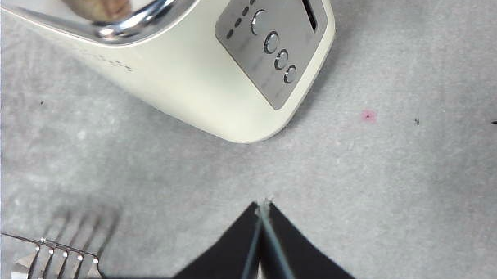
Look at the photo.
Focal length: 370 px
<question>Which side of the toaster is its near side to the gripper, right or left, as the camera sees it?</question>
<answer>right</answer>
<question>Suppose the arm on whichever side of the frame is closer handles the toaster. Is that the left-side arm?</question>
<answer>yes</answer>
<question>If this photo were printed across a two-page spread, which page would the rack at column 41, row 271 be on, right or left?</question>
<answer>left</answer>
